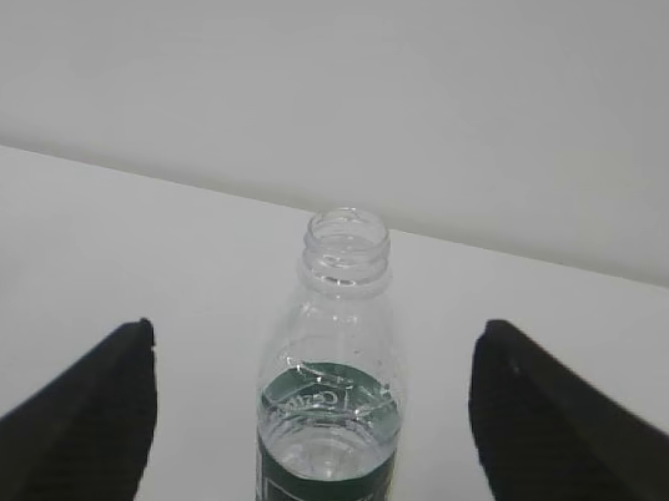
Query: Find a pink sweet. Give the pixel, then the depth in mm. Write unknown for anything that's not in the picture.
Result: unknown
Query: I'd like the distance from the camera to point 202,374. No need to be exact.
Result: 385 mm
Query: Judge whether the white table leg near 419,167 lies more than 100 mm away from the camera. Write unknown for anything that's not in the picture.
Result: unknown
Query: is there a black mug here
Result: No
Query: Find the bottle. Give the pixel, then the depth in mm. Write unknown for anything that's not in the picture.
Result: 332,401, 235 mm
